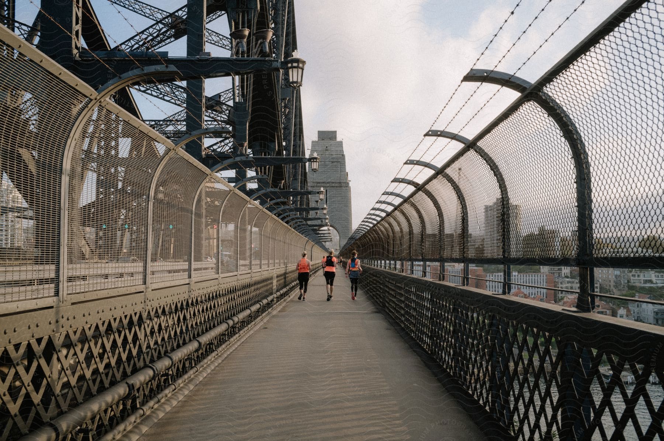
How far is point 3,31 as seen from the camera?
2.31 m

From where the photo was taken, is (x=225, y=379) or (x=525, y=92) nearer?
(x=525, y=92)

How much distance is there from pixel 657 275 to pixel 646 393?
25.1 inches

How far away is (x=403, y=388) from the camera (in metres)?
5.28

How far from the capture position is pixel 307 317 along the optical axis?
1162cm

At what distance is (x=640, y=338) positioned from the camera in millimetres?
2203

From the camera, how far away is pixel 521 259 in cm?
438

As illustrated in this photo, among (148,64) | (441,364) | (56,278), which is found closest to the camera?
(56,278)

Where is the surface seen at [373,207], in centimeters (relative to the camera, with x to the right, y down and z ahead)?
(160, -48, 1936)

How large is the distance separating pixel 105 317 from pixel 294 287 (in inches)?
682

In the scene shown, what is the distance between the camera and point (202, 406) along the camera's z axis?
4660 mm

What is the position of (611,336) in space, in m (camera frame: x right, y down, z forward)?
(1.34, 0.56, 2.41)

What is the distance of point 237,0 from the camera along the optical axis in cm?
1719

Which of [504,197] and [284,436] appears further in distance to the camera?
[504,197]

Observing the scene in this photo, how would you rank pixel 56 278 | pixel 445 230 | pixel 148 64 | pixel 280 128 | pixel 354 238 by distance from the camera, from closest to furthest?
pixel 56 278, pixel 445 230, pixel 148 64, pixel 280 128, pixel 354 238

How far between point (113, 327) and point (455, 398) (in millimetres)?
3165

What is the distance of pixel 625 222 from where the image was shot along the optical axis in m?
2.64

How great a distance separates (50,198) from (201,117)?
1060 cm

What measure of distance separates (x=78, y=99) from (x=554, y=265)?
3450 millimetres

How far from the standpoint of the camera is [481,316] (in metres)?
4.56

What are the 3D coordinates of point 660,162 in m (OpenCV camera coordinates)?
(1.50, -0.27, 2.30)

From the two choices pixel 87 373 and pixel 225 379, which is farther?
pixel 225 379

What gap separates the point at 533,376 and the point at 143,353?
3330 millimetres
